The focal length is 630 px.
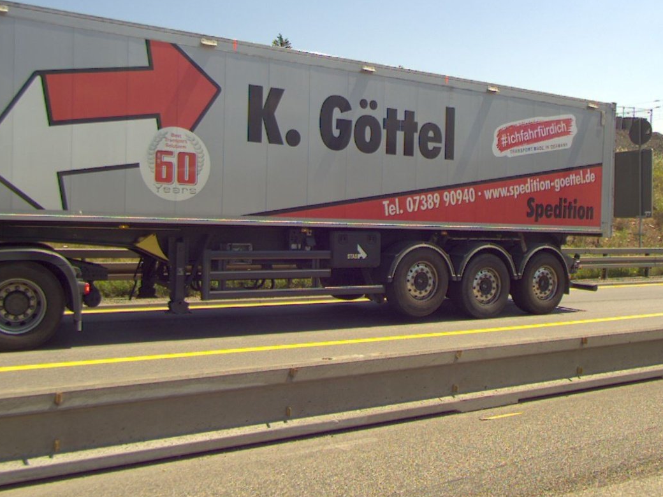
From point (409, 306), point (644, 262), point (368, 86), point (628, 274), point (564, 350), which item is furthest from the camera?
point (644, 262)

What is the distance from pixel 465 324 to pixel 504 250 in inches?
78.9

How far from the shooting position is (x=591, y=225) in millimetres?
11447

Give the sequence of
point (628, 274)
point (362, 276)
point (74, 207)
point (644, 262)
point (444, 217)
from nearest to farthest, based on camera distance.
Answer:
1. point (74, 207)
2. point (444, 217)
3. point (362, 276)
4. point (628, 274)
5. point (644, 262)

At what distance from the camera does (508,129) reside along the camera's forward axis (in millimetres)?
10231

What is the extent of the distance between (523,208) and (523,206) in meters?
0.04

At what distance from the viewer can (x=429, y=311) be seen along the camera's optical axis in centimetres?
1023

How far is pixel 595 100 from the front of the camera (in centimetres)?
1119

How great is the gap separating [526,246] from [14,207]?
8099 mm

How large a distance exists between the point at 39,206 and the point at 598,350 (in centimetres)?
603

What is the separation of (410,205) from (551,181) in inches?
118

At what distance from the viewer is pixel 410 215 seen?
950 cm

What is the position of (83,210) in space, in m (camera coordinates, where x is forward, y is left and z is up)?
(7.19, 2.84, 0.42)

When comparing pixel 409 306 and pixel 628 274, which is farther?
pixel 628 274

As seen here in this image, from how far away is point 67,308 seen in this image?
7433 millimetres

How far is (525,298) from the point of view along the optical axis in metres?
12.4

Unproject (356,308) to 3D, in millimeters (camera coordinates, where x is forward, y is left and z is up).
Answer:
(10384, -411, -936)

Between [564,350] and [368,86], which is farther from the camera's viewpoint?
[368,86]

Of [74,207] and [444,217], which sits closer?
[74,207]

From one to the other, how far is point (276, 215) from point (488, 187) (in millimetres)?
3725

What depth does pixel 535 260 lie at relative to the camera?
35.2 feet

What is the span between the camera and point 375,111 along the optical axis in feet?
29.5

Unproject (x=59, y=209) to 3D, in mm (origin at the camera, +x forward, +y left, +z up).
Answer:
(7065, 3062, 428)
